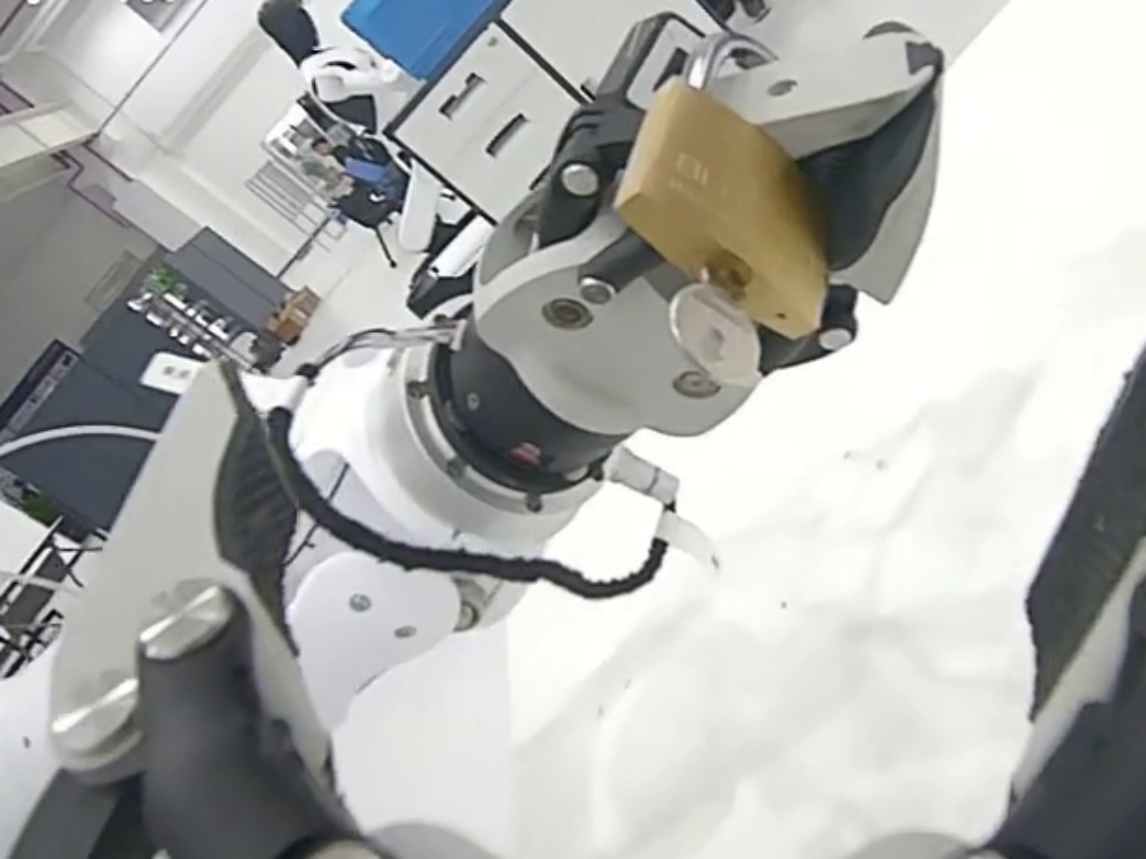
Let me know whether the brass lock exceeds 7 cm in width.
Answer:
no
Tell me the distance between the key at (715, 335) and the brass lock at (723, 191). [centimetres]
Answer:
approximately 4.4 cm
